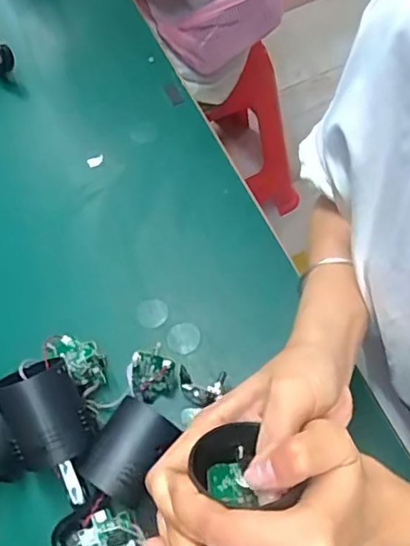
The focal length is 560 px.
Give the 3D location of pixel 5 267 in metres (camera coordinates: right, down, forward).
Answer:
(-0.194, -0.005, 0.555)

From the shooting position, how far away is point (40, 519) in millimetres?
442

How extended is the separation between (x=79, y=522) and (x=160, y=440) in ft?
0.262

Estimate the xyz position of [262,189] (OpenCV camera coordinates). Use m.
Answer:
(0.138, -0.198, 1.346)

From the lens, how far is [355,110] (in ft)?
0.947

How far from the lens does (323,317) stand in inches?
13.61

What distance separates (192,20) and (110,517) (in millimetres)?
707

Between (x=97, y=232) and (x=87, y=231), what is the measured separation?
0.033 ft

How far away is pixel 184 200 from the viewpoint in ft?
1.877

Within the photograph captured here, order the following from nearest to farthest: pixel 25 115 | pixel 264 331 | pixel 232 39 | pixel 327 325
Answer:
pixel 327 325 → pixel 264 331 → pixel 25 115 → pixel 232 39

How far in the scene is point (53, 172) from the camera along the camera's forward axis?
594 mm

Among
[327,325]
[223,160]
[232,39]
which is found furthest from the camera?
[232,39]

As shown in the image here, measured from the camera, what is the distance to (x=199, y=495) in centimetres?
23.6

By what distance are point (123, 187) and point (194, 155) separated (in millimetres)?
83

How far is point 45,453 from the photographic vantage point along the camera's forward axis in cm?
39.0

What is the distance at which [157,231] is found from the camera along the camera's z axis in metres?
0.559

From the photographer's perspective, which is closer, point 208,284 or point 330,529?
point 330,529

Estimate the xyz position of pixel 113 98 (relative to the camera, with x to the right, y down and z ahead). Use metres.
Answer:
(-0.103, -0.199, 0.648)

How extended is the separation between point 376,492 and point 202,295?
0.889 ft

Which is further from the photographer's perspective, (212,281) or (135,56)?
(135,56)

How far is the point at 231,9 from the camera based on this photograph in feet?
2.787

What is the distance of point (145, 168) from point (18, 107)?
18.0cm

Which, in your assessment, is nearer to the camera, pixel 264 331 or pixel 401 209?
pixel 401 209
